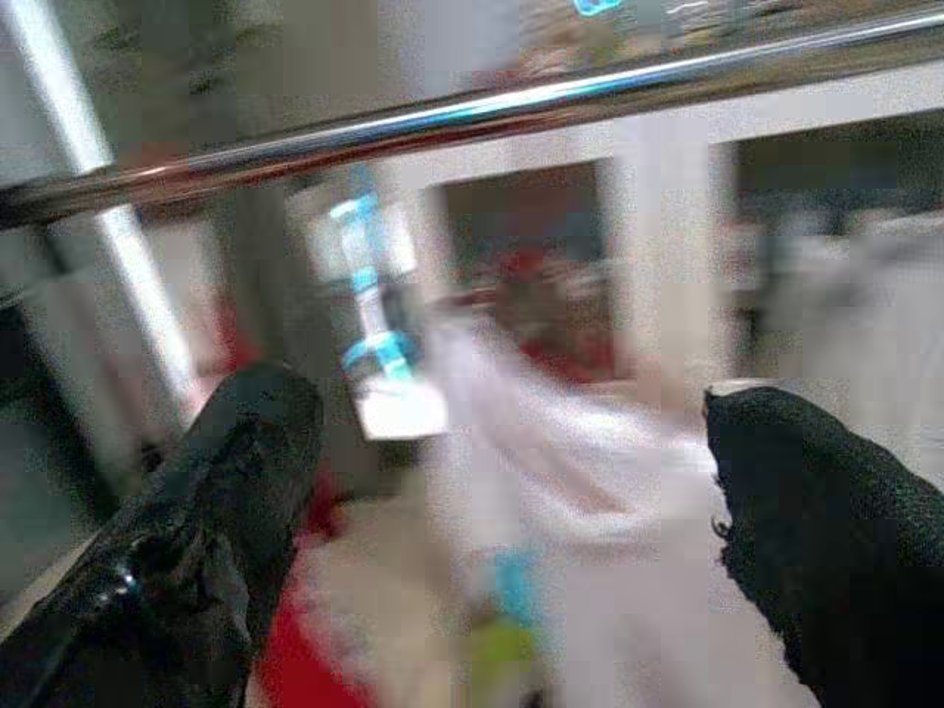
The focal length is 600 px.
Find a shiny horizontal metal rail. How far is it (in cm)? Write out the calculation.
Position in the image: (398, 126)
Edges: (468, 95), (476, 137)
Span in the image = √((476 − 468)² + (137 − 95)²) = 43 px
Actual span ≈ 1.6 cm
Depth = focal length × actual span ÷ span in the image = 600 × 1.6 ÷ 43 = 22.3 cm
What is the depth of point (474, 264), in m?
0.908
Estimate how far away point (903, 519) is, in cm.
6.3
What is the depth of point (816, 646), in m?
0.074
